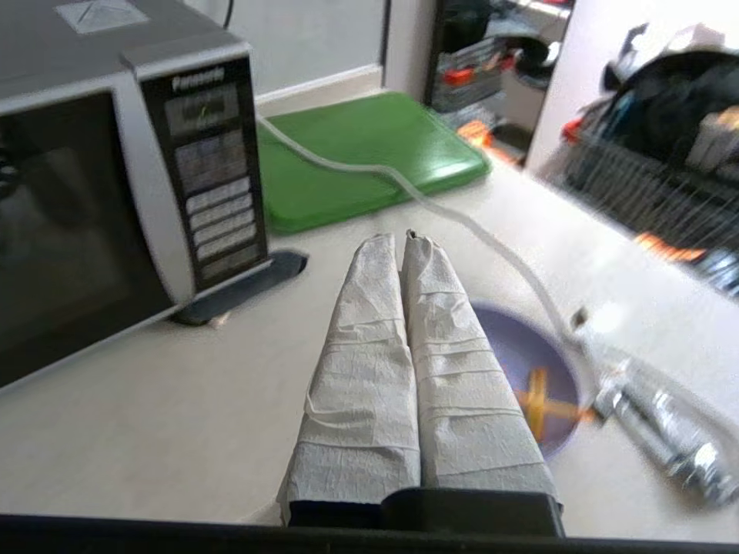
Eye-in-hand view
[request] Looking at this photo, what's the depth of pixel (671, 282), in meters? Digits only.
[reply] 0.67
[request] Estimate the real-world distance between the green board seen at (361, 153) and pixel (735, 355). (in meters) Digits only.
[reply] 0.56
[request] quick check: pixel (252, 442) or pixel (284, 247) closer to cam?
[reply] pixel (252, 442)
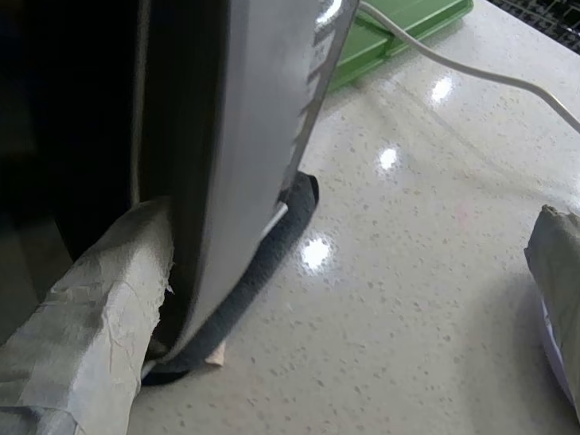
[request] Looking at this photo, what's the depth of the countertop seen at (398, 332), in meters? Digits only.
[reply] 0.32
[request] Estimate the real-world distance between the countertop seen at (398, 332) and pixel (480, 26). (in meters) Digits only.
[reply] 0.40
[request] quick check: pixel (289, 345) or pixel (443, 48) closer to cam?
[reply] pixel (289, 345)
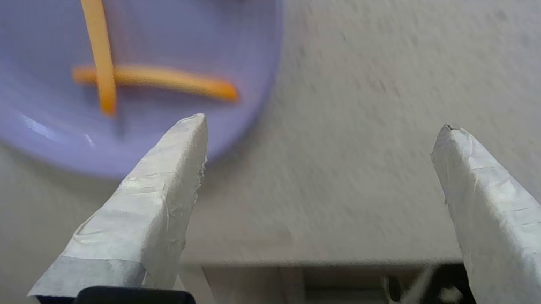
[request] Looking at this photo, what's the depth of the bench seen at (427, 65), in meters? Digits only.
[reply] 0.19
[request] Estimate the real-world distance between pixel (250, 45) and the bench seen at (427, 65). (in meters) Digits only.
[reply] 0.10
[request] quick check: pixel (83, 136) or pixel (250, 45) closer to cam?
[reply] pixel (250, 45)
